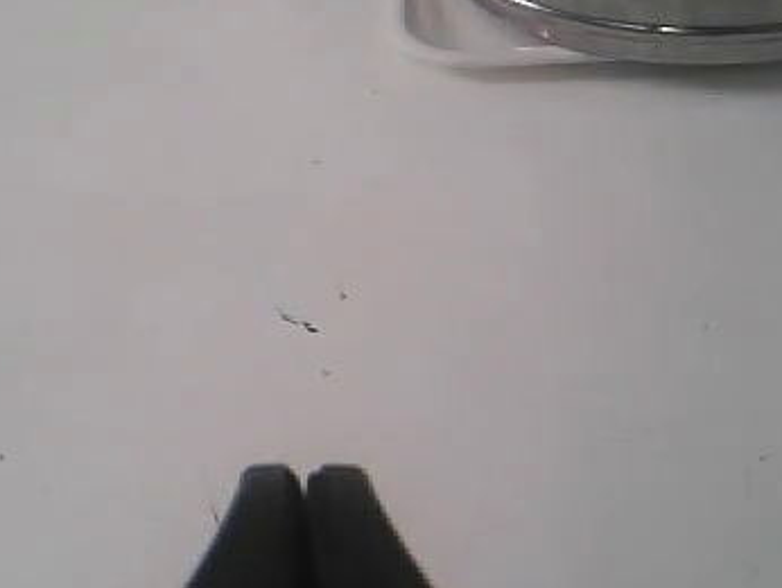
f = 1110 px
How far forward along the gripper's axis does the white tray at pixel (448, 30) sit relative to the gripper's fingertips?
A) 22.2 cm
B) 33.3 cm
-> B) 33.3 cm
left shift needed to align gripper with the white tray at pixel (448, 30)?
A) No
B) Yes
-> A) No
